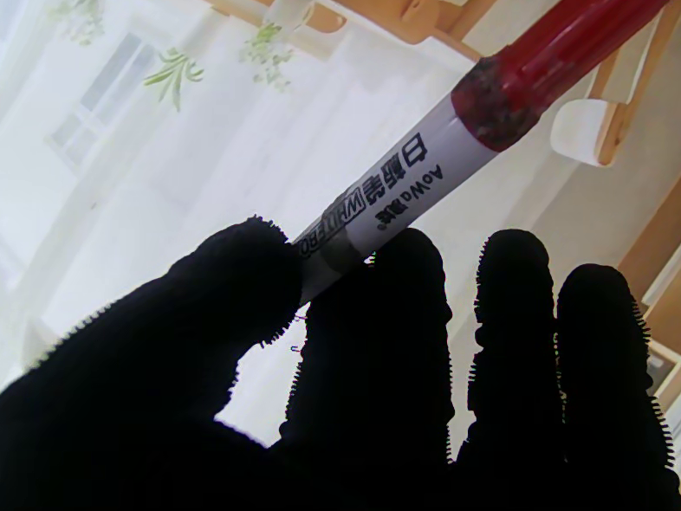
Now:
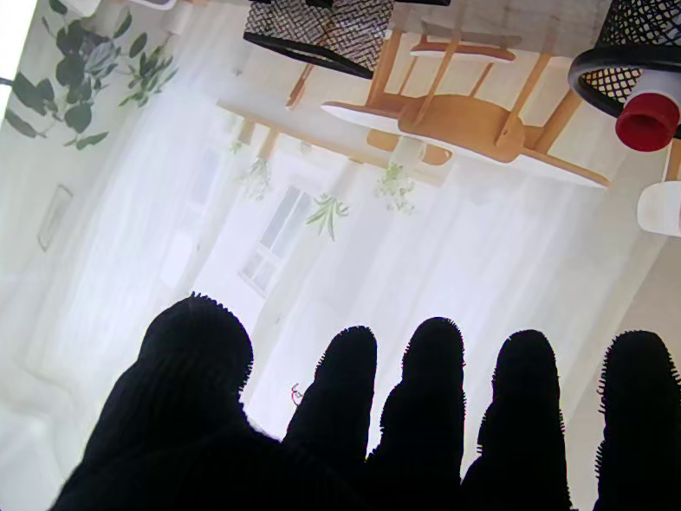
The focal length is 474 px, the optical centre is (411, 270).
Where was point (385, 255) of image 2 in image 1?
[246, 139]
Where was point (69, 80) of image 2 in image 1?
out of view
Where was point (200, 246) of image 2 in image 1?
out of view
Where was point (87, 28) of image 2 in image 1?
out of view
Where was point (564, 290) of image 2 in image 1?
[457, 210]
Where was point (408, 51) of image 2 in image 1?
out of view
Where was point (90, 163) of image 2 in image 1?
out of view
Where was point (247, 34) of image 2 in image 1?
out of view
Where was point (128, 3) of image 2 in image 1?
out of view
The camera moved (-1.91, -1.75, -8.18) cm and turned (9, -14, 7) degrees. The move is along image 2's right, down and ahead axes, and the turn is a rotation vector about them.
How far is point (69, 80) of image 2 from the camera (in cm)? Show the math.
In image 1: out of view, so can't triangulate
Depth ≈ 105.1 cm
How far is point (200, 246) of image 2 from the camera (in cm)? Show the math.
In image 1: out of view, so can't triangulate
Depth ≈ 77.5 cm
